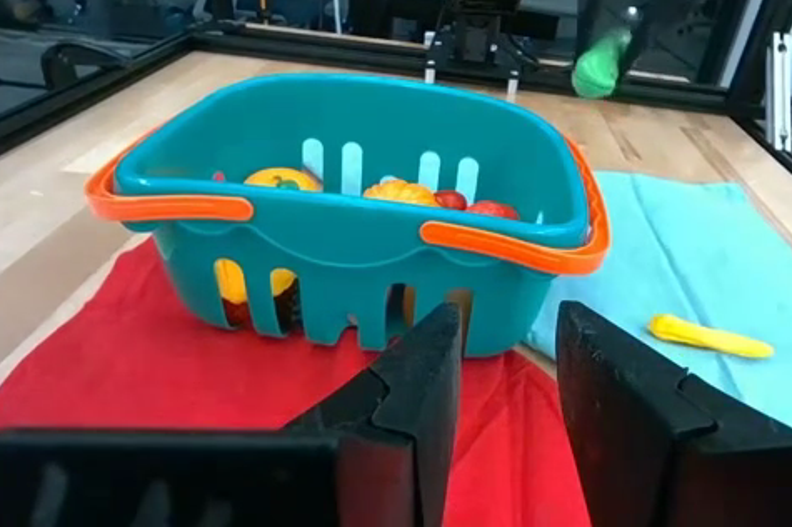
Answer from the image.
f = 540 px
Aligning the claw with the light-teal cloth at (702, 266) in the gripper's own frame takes 0.166 metres right and 0.103 metres down.
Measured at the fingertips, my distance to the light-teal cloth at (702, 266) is 0.332 metres.
